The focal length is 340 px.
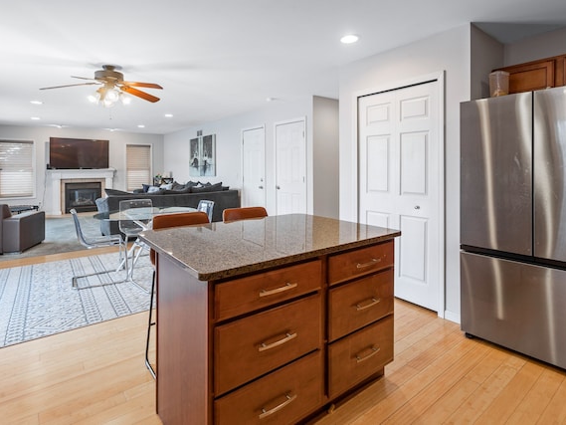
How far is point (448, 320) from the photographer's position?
2.93 m

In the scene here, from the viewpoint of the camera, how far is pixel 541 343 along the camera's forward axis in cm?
222

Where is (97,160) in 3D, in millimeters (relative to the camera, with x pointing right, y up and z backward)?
(-5295, 1482, -9844)

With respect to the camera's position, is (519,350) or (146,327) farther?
(146,327)

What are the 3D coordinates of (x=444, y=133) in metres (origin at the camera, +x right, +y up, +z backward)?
(1.39, 0.68, -2.95)

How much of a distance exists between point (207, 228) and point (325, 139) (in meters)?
4.06

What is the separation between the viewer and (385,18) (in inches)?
108

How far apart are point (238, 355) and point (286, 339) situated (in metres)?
0.24

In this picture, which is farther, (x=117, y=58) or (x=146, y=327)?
(x=117, y=58)

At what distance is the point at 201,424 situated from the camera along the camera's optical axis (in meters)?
1.27

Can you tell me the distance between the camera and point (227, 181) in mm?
7787

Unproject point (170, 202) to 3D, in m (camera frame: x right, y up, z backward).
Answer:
(-2.06, 0.18, -6.31)

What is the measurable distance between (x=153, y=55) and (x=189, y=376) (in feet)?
11.1

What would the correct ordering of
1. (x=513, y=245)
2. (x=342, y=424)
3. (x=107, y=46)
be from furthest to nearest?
1. (x=107, y=46)
2. (x=513, y=245)
3. (x=342, y=424)

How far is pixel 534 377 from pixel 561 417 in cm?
38

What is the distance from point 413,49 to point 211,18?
6.07 ft

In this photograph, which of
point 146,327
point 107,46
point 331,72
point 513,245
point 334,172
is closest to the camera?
point 513,245

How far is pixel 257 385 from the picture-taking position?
4.41 feet

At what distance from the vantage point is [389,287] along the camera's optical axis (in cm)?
195

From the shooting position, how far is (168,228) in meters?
2.05

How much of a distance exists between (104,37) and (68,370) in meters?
2.78

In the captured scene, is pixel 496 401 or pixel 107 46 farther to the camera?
pixel 107 46

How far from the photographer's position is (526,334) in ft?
7.48
